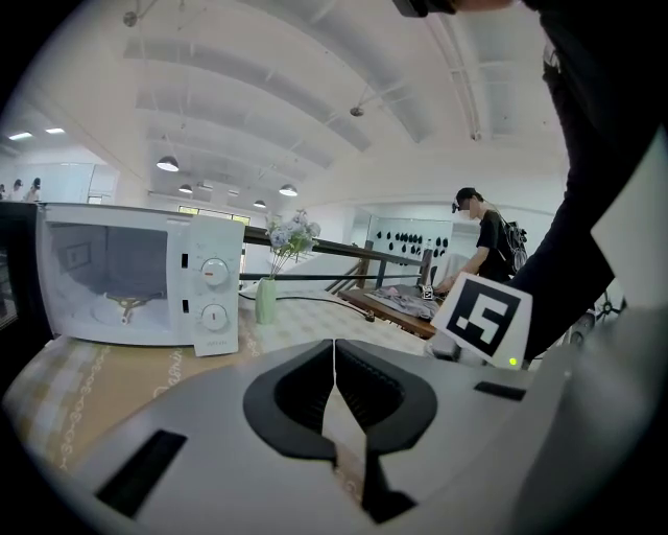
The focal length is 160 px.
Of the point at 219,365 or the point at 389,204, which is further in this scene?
the point at 389,204

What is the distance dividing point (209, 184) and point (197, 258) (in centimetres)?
617.3

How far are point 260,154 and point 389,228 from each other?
4.296m

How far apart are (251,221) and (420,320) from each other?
20.682 feet

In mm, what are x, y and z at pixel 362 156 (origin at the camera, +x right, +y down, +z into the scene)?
(778, -2697, 3424)

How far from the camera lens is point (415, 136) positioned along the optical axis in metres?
2.369

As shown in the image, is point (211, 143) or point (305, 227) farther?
point (211, 143)

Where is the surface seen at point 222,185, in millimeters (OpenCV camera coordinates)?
(-3683, -2730, 4456)

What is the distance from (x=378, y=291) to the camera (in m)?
1.092

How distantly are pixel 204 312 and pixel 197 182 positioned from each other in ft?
20.654

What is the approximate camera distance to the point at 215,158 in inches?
134.63

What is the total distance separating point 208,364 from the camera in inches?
8.65

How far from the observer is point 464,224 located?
10.915 ft

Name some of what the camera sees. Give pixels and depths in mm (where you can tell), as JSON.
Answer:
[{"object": "green vase", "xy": [265, 298], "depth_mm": 402}, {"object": "person", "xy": [484, 246]}]

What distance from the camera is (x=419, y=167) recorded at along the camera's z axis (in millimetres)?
2559

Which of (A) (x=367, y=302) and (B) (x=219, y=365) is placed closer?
(B) (x=219, y=365)

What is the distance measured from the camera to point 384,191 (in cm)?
313.1

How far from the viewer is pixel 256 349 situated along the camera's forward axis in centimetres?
30.2
